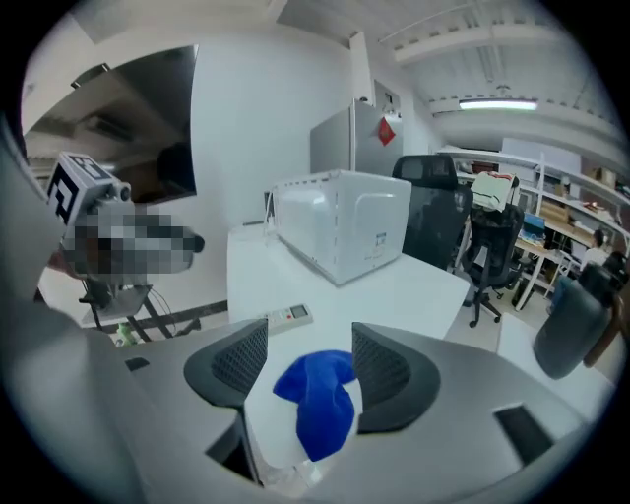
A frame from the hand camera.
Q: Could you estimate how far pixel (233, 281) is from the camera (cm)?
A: 39.4 cm.
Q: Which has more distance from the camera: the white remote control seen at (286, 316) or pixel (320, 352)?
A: The white remote control seen at (286, 316).
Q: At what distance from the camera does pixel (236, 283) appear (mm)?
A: 380 mm.
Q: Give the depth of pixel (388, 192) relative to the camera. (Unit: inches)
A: 12.8 in.
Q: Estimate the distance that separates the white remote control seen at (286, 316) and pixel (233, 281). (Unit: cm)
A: 23.1 cm.
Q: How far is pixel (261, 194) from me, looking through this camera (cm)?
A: 105.8 cm.
